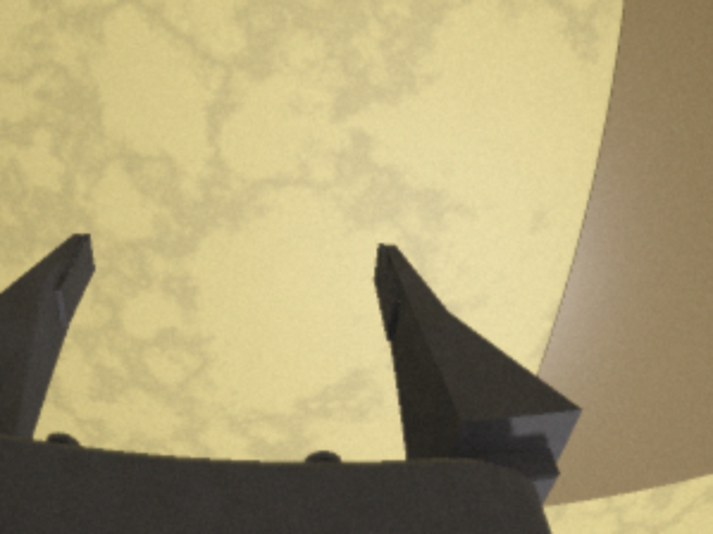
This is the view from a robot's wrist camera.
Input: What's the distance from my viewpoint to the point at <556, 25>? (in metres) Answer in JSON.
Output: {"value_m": 0.221}
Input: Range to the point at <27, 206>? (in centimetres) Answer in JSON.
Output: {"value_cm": 24.2}
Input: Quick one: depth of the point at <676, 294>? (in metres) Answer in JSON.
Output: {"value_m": 0.302}
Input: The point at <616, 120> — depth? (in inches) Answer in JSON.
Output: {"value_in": 9.6}
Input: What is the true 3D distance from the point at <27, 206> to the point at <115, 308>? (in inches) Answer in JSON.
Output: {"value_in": 2.6}
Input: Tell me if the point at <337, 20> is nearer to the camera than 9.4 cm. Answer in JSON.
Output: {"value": false}
